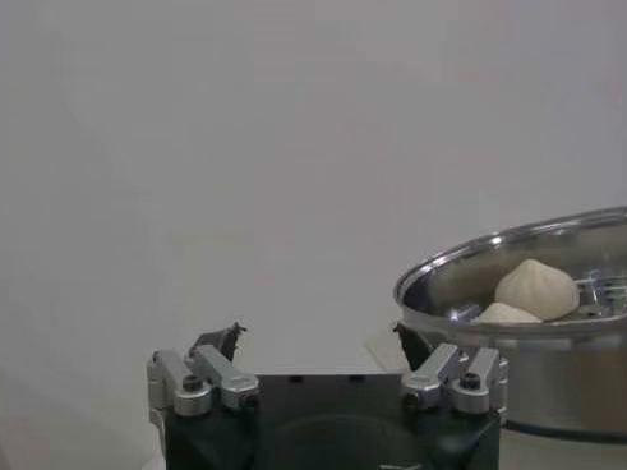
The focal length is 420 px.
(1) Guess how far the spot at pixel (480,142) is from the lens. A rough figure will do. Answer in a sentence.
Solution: I'd say 630 mm.
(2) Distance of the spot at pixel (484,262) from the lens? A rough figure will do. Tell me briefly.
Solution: 472 mm, roughly.
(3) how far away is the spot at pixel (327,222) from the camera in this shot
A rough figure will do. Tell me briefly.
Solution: 624 mm or so.
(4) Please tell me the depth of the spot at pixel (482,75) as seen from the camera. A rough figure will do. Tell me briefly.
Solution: About 615 mm from the camera.
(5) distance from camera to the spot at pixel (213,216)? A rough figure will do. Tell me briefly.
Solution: 607 mm or so.
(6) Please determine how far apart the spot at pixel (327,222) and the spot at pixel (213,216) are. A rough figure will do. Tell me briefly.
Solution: Roughly 167 mm in a straight line.
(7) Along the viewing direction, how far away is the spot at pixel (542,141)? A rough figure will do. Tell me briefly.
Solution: About 642 mm.
